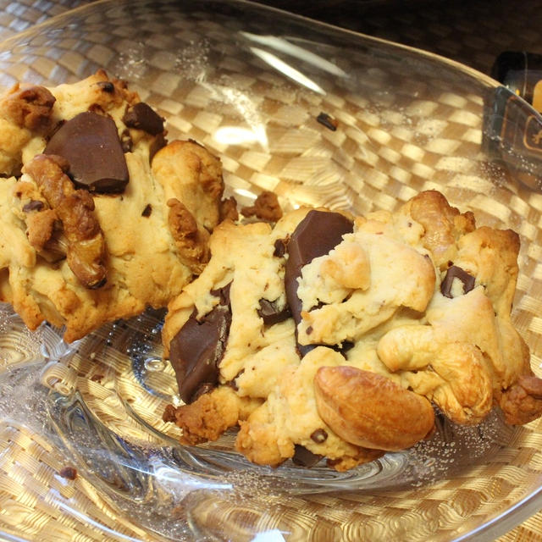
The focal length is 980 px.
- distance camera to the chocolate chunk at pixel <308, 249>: 7.0 inches.
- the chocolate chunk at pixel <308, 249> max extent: 1.0 inches.
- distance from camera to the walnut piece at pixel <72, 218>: 6.9 inches.
